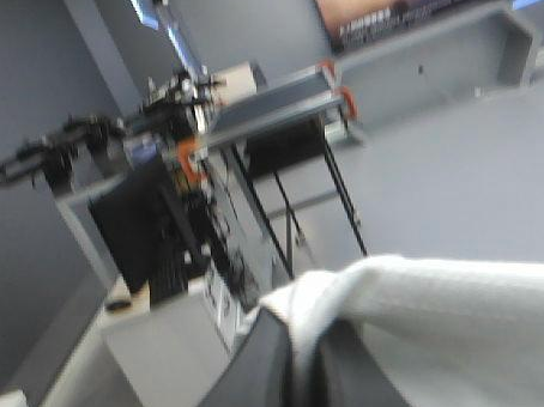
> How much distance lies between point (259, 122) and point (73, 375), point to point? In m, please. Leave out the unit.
1.78
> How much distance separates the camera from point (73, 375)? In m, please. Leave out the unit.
3.23
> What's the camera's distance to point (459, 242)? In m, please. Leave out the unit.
2.91
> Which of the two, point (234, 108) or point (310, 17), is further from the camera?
point (310, 17)
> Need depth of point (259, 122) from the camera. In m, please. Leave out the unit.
2.44
